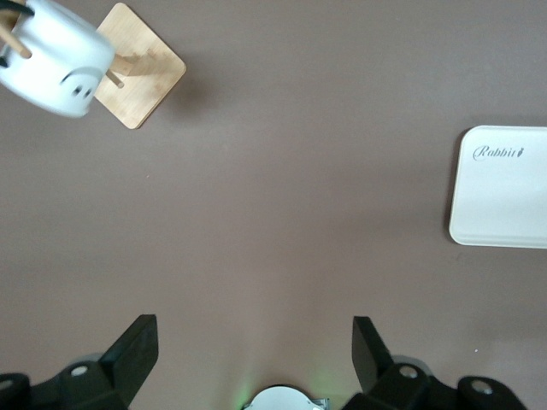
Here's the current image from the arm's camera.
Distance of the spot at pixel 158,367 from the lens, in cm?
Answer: That's 73.1 cm.
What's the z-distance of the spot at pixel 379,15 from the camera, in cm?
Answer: It's 56.5 cm away.
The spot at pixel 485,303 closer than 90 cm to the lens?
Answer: yep
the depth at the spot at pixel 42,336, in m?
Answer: Depth: 0.731 m.
